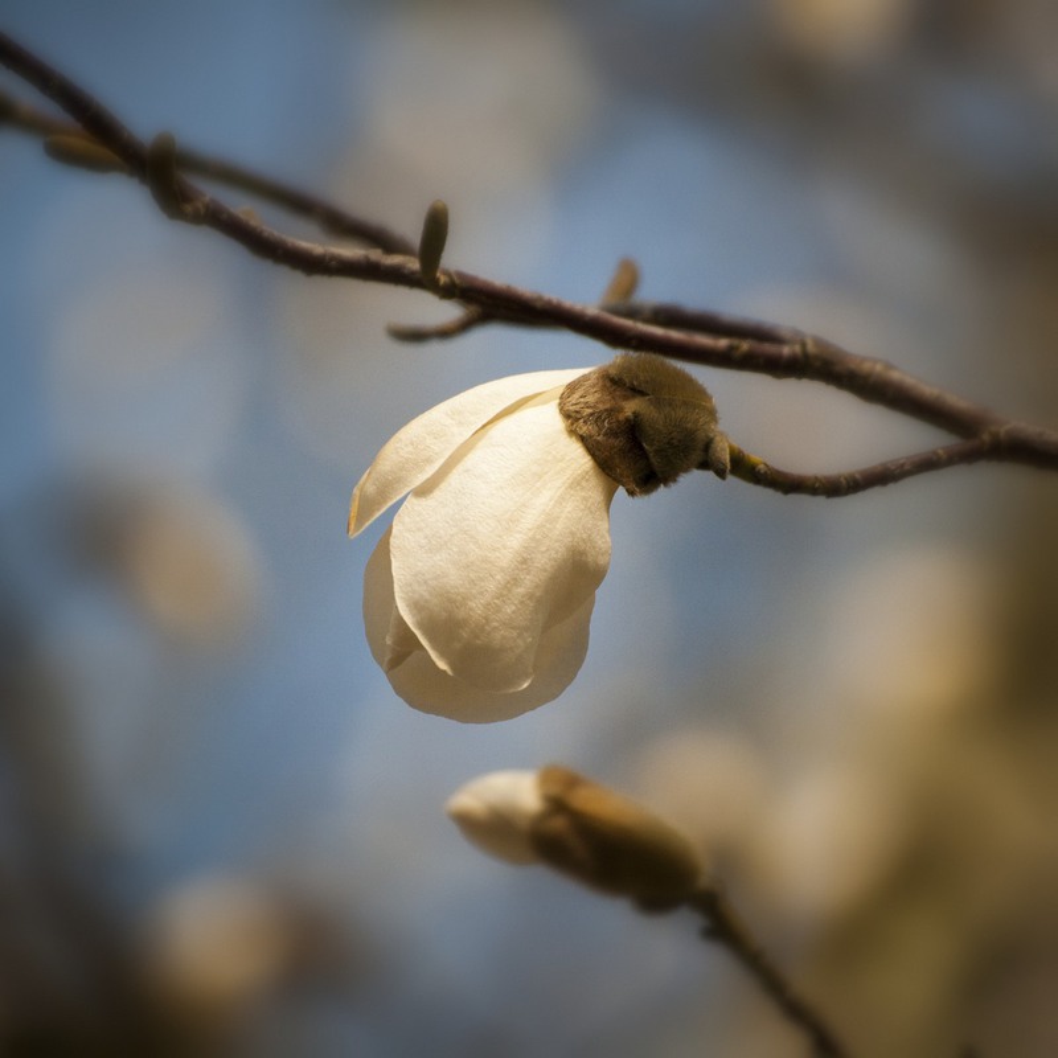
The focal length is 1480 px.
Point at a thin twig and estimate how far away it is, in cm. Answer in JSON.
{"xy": [856, 478], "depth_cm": 21.3}
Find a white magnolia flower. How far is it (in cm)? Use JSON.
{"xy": [516, 527], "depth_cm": 19.7}
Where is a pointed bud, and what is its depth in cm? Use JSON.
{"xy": [578, 833], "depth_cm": 23.2}
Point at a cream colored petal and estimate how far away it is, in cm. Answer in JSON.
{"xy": [501, 546], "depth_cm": 19.6}
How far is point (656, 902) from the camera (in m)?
0.242
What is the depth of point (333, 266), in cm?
19.3
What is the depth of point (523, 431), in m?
0.206
